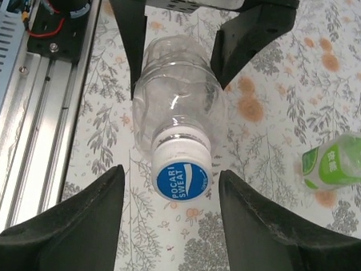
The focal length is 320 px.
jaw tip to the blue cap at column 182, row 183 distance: 0.7 centimetres
